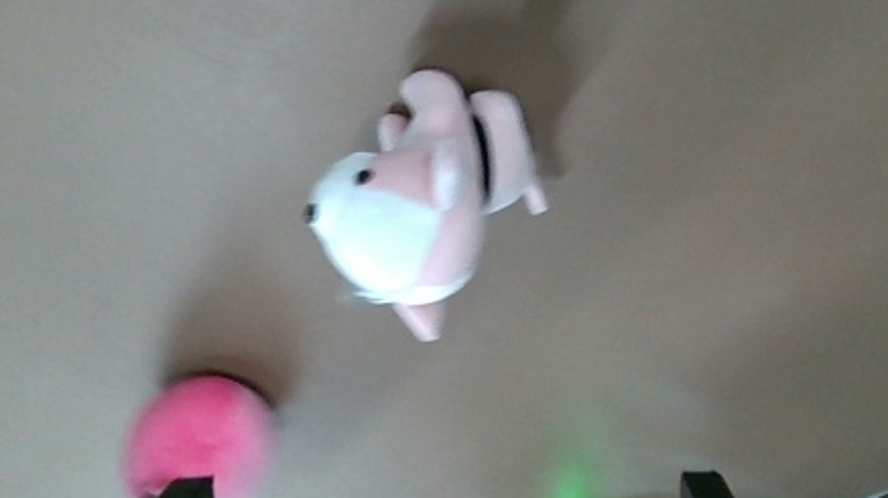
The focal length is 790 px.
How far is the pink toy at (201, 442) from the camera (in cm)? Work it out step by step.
True size ~ 15.2 cm
Edge pixels: (128, 432), (271, 453)
Size in pixels = sqrt((271 - 128)**2 + (453 - 432)**2) = 145 px
Depth = focal length * true size / size in pixels = 790 * 15.2 / 145 = 82.8 cm
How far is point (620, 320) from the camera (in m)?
0.753
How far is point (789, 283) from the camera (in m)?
0.699
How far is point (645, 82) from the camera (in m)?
0.576
